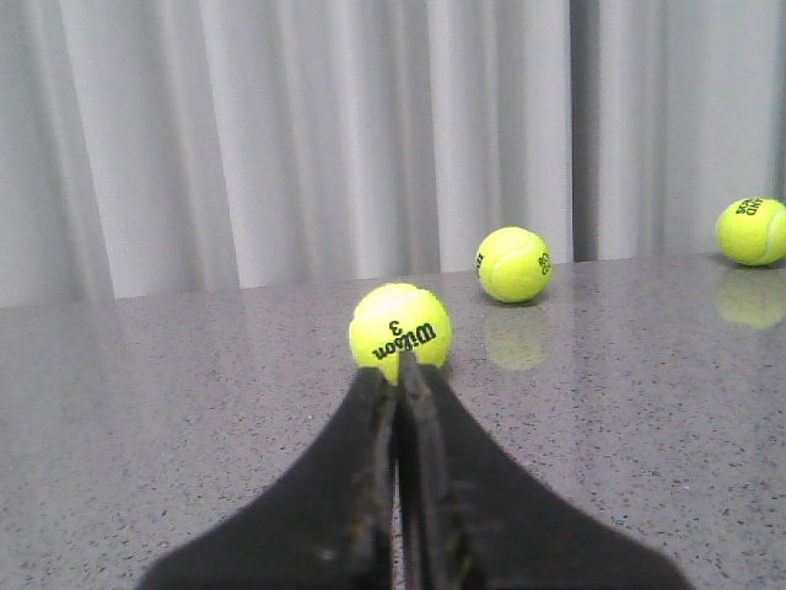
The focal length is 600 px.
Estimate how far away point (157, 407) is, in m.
0.40
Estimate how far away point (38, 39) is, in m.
0.63
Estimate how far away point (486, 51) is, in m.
0.63
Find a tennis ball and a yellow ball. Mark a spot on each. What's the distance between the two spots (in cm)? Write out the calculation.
Tennis ball: pixel (752, 226), depth ≈ 55.8 cm
Yellow ball: pixel (511, 261), depth ≈ 51.4 cm
Difference across the image ≈ 23.1 cm
Depth difference = 55.8 - 51.4 = 4.4 cm
Distance = √(difference across the image² + depth difference²) = √(23.1² + 4.4²) = 23.5 cm
